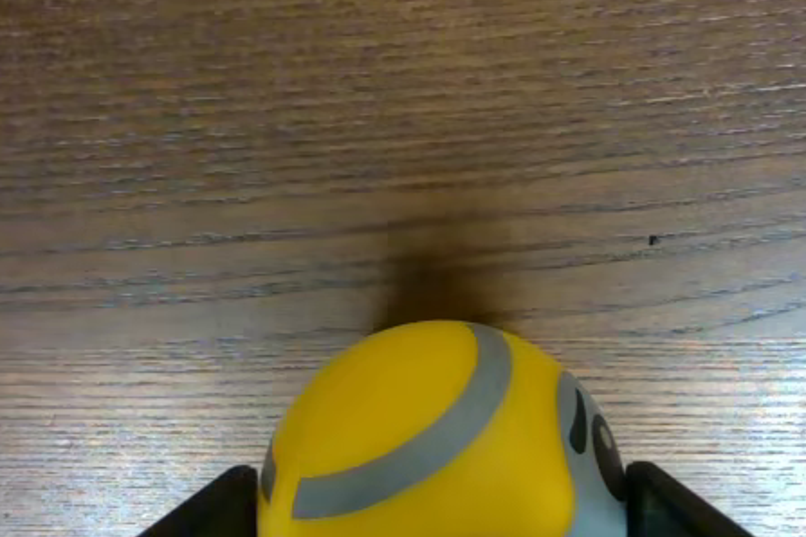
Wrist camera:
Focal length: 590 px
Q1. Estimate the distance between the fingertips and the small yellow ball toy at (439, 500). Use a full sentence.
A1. The gap from the gripper tips to the small yellow ball toy at (439, 500) is around 1.8 cm.

